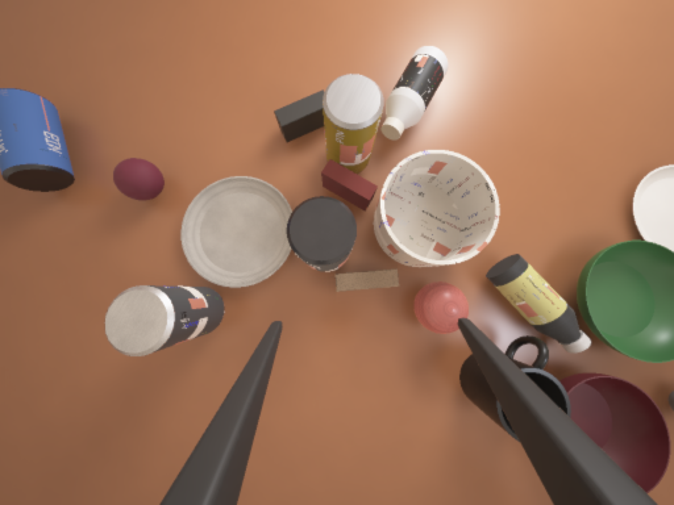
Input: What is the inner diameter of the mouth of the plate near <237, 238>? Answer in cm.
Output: 16
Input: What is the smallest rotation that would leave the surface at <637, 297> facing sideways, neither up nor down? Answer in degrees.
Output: 90
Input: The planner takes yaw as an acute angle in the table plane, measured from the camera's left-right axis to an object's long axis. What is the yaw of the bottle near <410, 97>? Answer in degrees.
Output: 61
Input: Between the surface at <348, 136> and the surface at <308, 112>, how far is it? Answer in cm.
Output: 11
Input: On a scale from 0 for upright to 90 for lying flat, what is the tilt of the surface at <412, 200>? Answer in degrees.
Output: 90
